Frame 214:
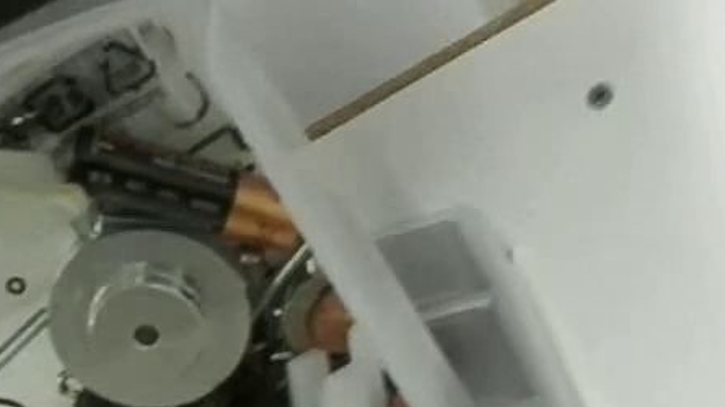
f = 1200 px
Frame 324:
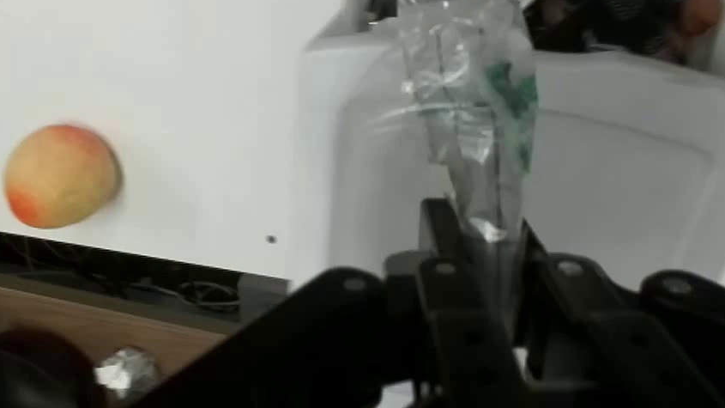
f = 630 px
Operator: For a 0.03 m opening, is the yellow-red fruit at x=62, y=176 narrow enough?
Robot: No
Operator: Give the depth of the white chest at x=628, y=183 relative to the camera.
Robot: Around 0.24 m
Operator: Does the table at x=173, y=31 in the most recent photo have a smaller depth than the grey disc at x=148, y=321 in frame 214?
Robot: No
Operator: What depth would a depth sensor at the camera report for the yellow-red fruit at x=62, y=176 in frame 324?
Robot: Around 0.44 m
